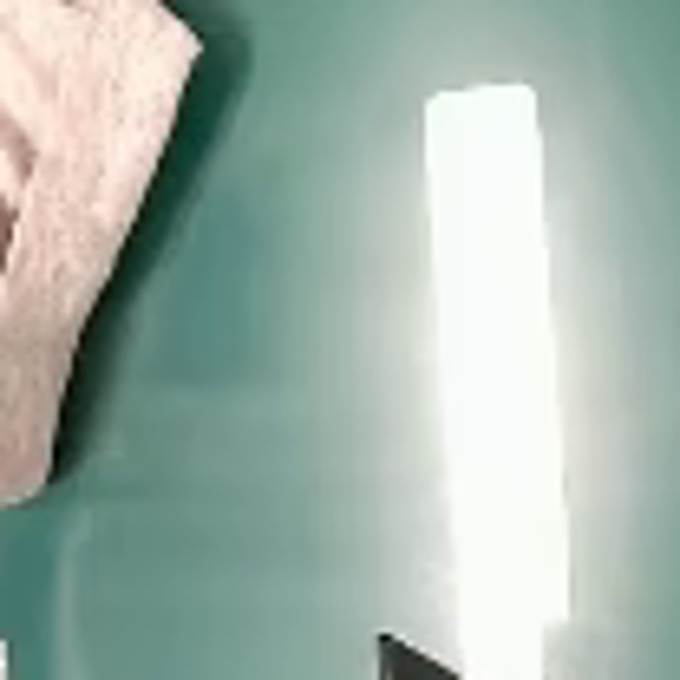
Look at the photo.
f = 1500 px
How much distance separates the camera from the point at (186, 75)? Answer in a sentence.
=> I'd estimate 30.8 centimetres.
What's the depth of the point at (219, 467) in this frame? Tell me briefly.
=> About 32.4 centimetres from the camera.
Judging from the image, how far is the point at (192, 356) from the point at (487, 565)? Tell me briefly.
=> Best guess: 7.6 centimetres.
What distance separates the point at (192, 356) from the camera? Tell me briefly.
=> Roughly 32.3 centimetres from the viewpoint.
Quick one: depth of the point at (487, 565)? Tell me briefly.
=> Somewhere near 30.2 centimetres.
